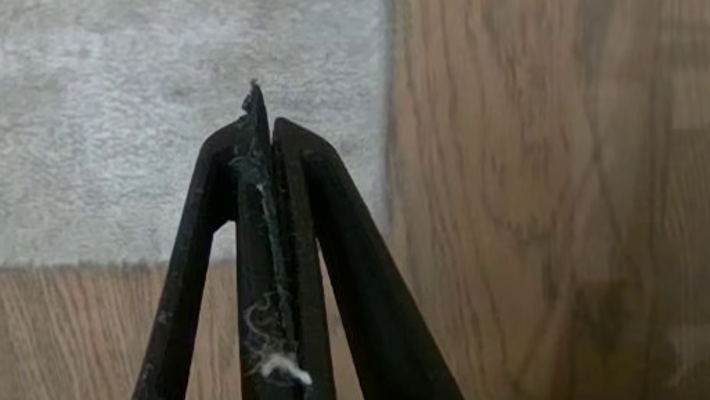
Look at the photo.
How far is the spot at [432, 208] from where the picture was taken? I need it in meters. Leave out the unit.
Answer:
0.512
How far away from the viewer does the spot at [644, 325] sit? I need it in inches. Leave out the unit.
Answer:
22.1
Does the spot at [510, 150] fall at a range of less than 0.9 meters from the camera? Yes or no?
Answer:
yes
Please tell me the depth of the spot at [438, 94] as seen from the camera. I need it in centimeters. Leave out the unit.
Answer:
48.6
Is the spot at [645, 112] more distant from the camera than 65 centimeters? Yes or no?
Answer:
no
